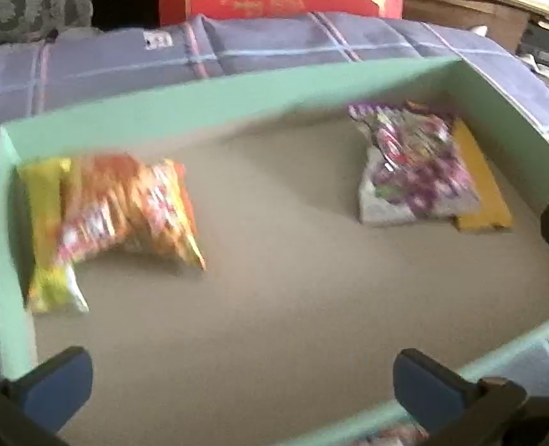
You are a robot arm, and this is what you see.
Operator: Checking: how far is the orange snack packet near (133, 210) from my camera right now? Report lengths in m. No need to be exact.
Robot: 0.24 meters
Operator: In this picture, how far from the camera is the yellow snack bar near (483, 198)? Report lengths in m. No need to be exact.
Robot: 0.34 meters
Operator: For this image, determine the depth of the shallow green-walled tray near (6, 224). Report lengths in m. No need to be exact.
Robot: 0.24 meters
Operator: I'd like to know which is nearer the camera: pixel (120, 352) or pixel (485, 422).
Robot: pixel (485, 422)
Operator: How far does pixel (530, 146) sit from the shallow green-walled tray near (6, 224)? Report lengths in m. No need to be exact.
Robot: 0.38 meters
